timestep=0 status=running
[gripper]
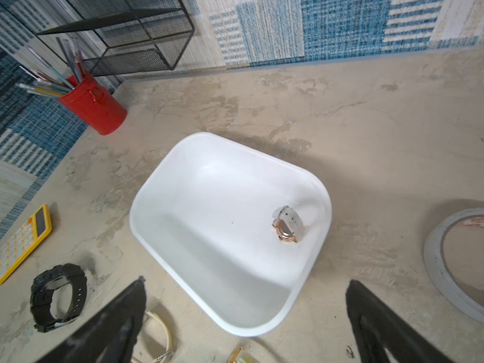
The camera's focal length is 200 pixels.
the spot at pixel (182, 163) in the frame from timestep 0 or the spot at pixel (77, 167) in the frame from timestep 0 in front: the spot at pixel (182, 163) in the frame from timestep 0
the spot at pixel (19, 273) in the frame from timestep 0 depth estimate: 40.8 cm
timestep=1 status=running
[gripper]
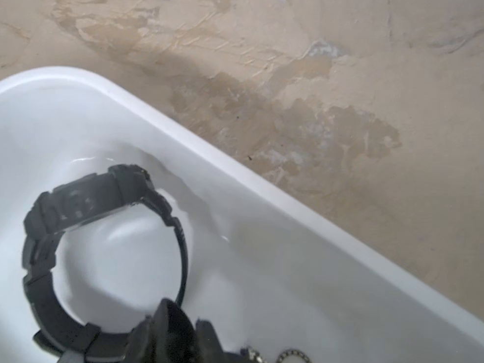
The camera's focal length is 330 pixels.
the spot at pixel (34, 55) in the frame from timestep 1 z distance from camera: 20.4 cm
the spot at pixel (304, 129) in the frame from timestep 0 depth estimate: 33.6 cm
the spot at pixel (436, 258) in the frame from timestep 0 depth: 18.6 cm
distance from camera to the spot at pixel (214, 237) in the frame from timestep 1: 17.6 cm
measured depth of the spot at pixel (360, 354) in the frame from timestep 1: 16.6 cm
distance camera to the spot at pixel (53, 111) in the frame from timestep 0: 60.0 cm
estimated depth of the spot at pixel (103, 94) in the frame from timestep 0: 50.3 cm
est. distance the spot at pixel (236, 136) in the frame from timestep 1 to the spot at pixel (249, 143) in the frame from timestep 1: 0.8 cm
